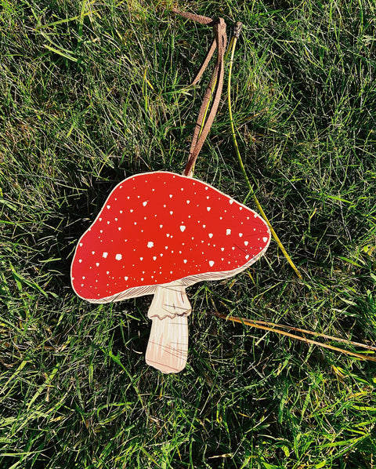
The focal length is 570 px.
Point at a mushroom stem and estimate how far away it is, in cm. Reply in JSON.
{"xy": [168, 329], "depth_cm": 30.9}
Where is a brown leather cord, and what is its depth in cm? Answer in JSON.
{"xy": [211, 85], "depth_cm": 30.8}
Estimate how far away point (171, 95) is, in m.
0.338
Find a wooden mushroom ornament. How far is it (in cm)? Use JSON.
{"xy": [168, 238], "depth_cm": 29.1}
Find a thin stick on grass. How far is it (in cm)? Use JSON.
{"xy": [239, 156], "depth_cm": 32.5}
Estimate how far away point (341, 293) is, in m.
0.335
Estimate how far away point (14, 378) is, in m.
0.327
